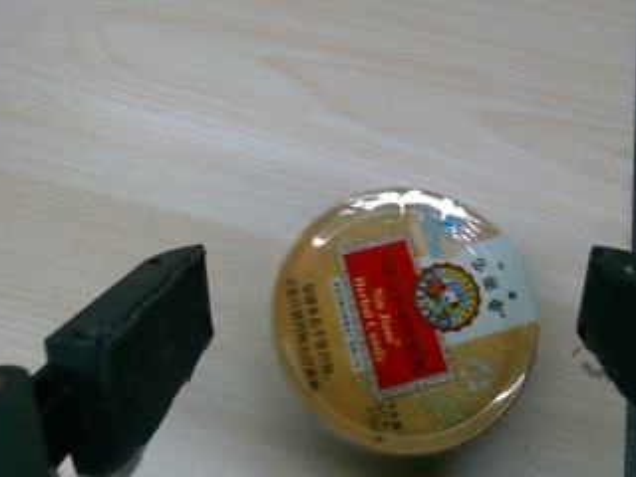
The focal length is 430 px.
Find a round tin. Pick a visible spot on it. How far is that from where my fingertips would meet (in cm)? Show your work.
Where the fingertips would meet: at (391, 263), depth ≈ 11.2 cm
Round tin: at (406, 328), depth ≈ 11.2 cm
Forward = object depth − fingertip depth = 11.2 − 11.2 = 0.0 cm
Right of the fingertips ≈ 0.4 cm
Down from the fingertips ≈ 1.7 cm
Straight-line distance = √(forward² + right² + down²) = √(0.0² + 0.4² + 1.7²) = 1.7 cm
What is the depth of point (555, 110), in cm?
16.4
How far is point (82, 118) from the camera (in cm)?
15.9
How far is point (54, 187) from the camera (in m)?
0.150
